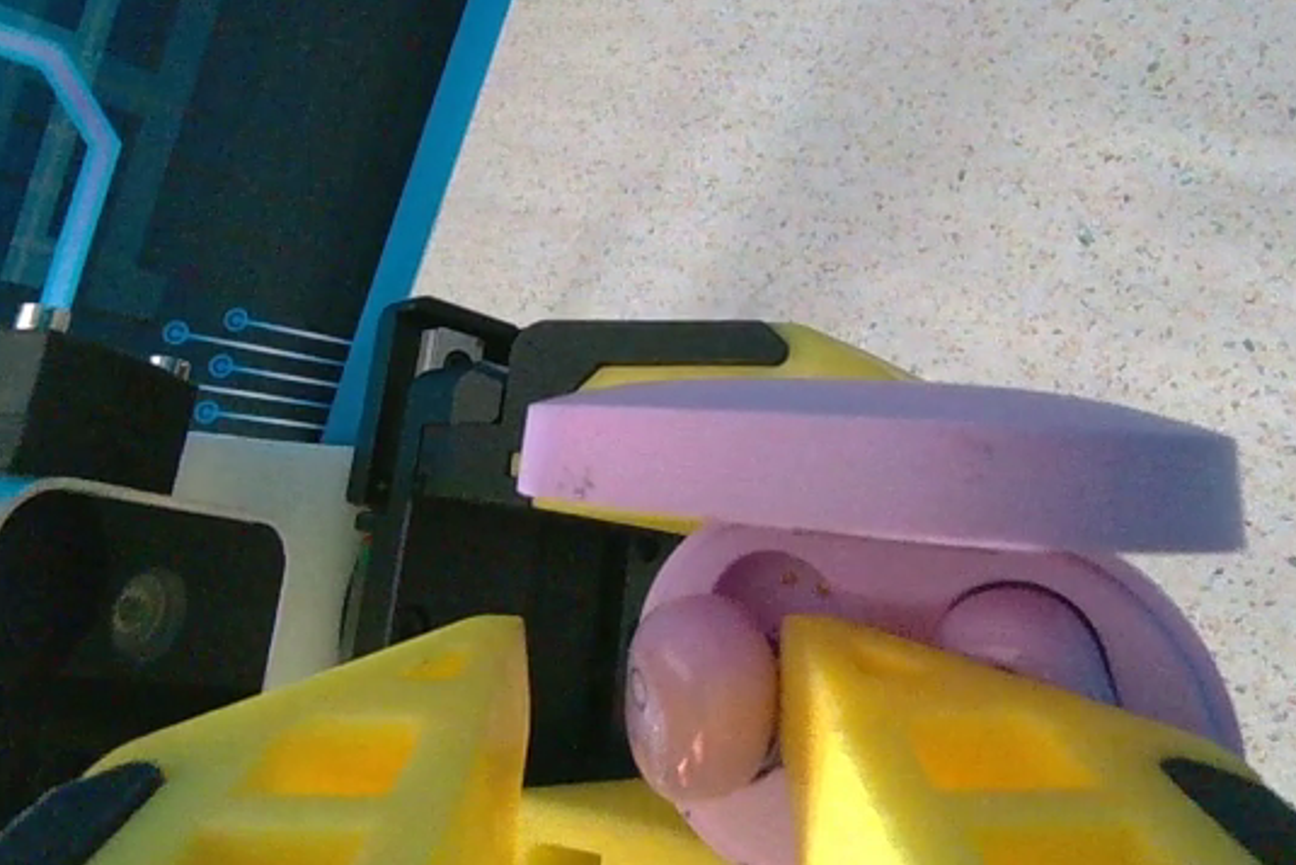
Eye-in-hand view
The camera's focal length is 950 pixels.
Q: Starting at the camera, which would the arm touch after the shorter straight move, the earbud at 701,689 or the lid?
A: the lid
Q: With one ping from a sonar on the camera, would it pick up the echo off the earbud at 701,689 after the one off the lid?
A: yes
